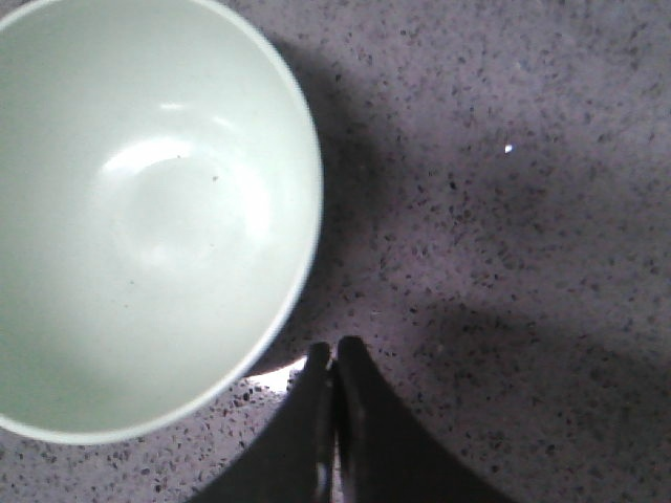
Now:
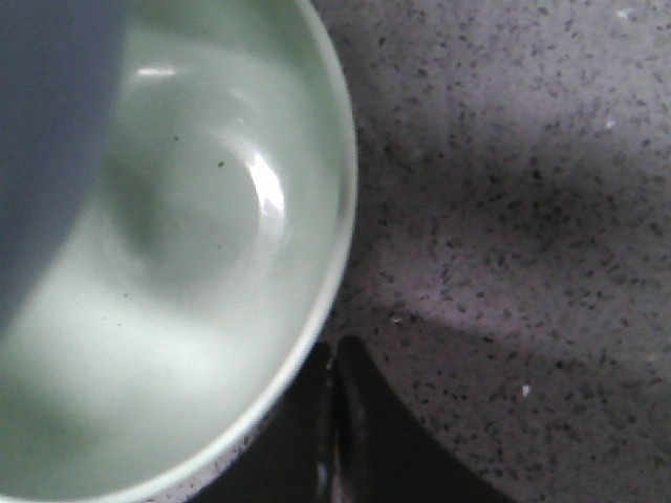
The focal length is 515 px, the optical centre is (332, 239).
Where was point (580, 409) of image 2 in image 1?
[476, 362]
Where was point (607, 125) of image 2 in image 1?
[504, 148]
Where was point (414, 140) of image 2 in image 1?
[360, 155]
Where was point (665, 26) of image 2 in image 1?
[550, 74]
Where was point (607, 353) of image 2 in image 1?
[497, 320]
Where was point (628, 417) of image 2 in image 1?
[511, 368]
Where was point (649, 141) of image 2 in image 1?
[534, 162]
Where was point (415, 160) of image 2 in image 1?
[360, 171]
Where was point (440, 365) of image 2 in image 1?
[375, 330]
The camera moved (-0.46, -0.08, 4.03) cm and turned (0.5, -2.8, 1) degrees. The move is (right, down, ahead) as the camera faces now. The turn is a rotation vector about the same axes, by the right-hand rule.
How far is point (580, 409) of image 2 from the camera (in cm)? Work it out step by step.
In image 1: (476, 362)
Lens distortion: small
Corrected for the turn = (476, 362) rotated by (-0.5, 2.8, -1) degrees = (506, 366)
Parallax in x = 506 - 580 = -74 px
Pixels from centre = 506 - 332 = 174 px
Depth = (focal length * move right - pixels from centre * move ahead) / parallax = (515 * (-0.46) - 174 * 4.03) / (-74) = (-236.9 - 701.22) / (-74) = -938.12 / (-74) = 12.7 cm
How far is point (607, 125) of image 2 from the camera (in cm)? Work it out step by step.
In image 1: (504, 148)
Lens distortion: small
Corrected for the turn = (504, 148) rotated by (-0.5, 2.8, -1) degrees = (531, 148)
Parallax in x = 531 - 607 = -76 px
Pixels from centre = 531 - 332 = 199 px
Depth = (focal length * move right - pixels from centre * move ahead) / parallax = (515 * (-0.46) - 199 * 4.03) / (-76) = (-236.9 - 801.97) / (-76) = -1038.87 / (-76) = 13.7 cm
